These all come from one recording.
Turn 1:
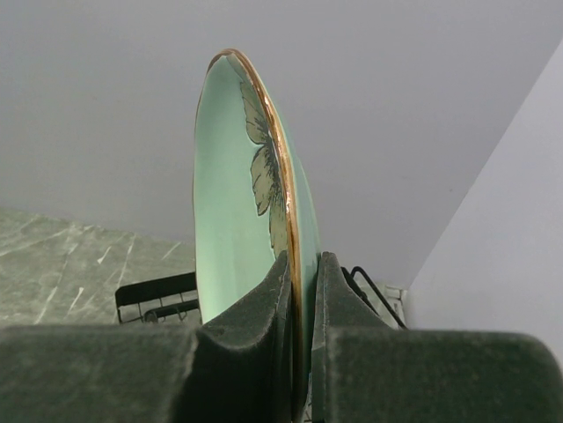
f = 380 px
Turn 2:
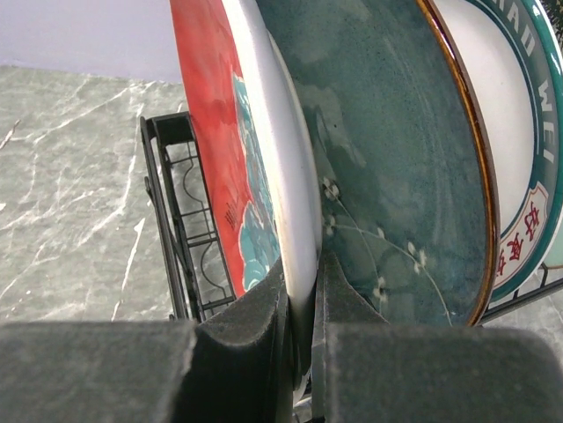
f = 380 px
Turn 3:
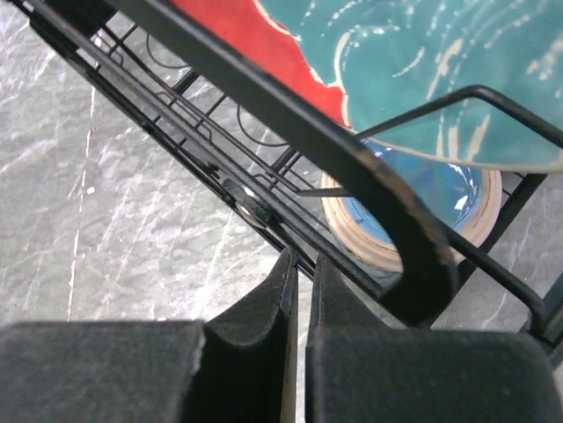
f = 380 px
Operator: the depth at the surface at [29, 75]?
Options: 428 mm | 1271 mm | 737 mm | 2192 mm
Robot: 428 mm
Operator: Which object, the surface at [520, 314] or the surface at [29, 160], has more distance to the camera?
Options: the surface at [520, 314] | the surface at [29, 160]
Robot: the surface at [29, 160]
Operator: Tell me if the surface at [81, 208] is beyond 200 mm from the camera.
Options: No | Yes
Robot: Yes
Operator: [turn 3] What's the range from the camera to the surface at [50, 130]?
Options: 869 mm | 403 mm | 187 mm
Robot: 403 mm
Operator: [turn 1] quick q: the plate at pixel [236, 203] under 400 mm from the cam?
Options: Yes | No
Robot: Yes
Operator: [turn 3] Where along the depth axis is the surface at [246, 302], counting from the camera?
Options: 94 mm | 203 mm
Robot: 94 mm
